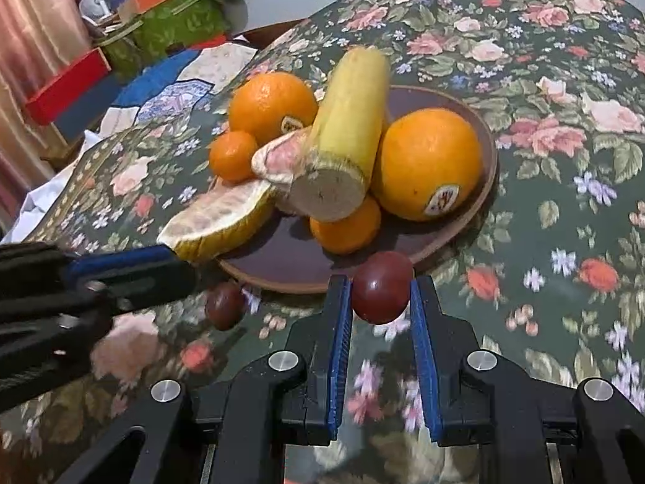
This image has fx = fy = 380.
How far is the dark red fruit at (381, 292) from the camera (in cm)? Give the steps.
Physical span ≈ 2.4 cm
Edge pixels: (380, 324), (383, 251)
Apparent span = √((383 − 380)² + (324 − 251)²) = 73 px
Depth = focal length × physical span / apparent span = 380 × 2.4 / 73 = 12.5 cm
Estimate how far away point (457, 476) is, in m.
0.113
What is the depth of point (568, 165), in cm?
21.9
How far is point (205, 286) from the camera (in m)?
0.211
